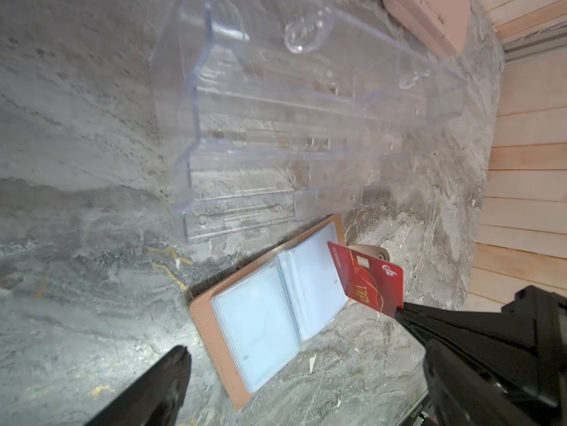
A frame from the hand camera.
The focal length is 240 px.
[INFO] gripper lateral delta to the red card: 2.2 inches to the right.
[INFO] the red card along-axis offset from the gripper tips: 3.9 inches.
